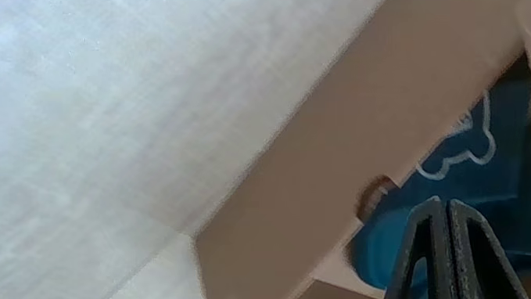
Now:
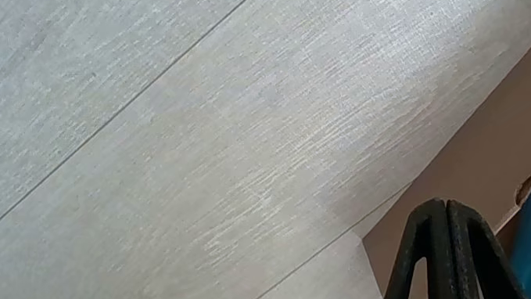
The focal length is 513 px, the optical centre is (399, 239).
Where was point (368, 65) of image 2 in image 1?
[159, 3]
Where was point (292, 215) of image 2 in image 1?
[109, 209]
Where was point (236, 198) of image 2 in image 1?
[18, 198]
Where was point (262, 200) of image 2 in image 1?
[58, 197]
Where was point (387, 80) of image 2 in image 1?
[193, 22]
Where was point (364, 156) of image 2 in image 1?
[187, 127]
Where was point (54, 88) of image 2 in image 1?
out of view
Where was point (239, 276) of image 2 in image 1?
[59, 288]
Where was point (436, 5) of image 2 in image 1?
out of view
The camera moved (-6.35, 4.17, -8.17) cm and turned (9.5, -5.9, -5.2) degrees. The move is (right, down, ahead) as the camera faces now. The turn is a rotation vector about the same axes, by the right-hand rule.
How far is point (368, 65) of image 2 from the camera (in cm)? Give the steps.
Same point in image 1: (159, 3)
Lens distortion: small
With the camera's turn undone = (159, 3) rotated by (-9.5, 5.9, 5.2) degrees = (249, 90)
Disparity in x = 249 - 368 = -119 px
Pixels from centre = 249 - 399 = -150 px
Depth = (focal length · move right - pixels from centre · move ahead) / disparity = (513 · (-6.35) - (-150) · (-8.17)) / (-119) = (-3257.55 - 1225.5) / (-119) = -4483.05 / (-119) = 37.7 cm
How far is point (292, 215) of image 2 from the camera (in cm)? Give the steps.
Same point in image 1: (109, 209)
Lens distortion: small
With the camera's turn undone = (109, 209) rotated by (-9.5, 5.9, 5.2) degrees = (175, 271)
Disparity in x = 175 - 292 = -117 px
Pixels from centre = 175 - 399 = -224 px
Depth = (focal length · move right - pixels from centre · move ahead) / disparity = (513 · (-6.35) - (-224) · (-8.17)) / (-117) = (-3257.55 - 1830.08) / (-117) = -5087.63 / (-117) = 43.5 cm
